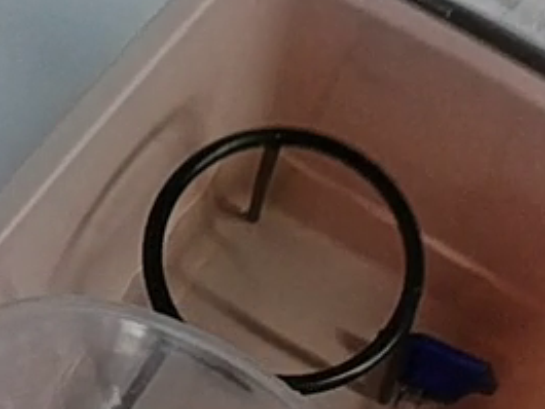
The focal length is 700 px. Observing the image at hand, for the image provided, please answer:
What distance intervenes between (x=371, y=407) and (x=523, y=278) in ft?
0.290

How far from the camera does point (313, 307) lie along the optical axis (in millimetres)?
326

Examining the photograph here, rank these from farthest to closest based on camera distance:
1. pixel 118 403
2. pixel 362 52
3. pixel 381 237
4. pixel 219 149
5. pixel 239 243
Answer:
pixel 239 243 → pixel 381 237 → pixel 362 52 → pixel 219 149 → pixel 118 403

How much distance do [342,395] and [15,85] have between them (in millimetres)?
234

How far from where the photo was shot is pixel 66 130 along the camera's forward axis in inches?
7.50

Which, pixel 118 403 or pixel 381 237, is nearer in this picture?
pixel 118 403

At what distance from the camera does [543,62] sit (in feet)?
0.766

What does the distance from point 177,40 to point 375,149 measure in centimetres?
9.7

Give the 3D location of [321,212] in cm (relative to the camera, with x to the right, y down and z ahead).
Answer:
(2.3, 0.4, 32.3)

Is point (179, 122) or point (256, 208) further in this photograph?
point (256, 208)

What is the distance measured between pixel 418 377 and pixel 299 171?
10.3cm

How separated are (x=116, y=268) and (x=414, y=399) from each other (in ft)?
0.492

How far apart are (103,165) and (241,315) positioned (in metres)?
0.136

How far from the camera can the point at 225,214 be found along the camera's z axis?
337mm

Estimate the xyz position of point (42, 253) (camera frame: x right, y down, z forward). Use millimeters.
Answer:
(-67, 15, 197)

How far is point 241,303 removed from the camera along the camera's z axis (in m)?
0.323

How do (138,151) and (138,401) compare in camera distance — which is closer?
(138,401)

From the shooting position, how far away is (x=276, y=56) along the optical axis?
0.254 meters

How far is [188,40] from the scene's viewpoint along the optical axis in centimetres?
21.3

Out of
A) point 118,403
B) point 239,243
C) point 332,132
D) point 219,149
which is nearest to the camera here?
point 118,403

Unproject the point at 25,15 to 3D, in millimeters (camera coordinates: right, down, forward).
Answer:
(-143, -110, 380)

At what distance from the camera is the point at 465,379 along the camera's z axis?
27.8cm

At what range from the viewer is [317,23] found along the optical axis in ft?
0.768
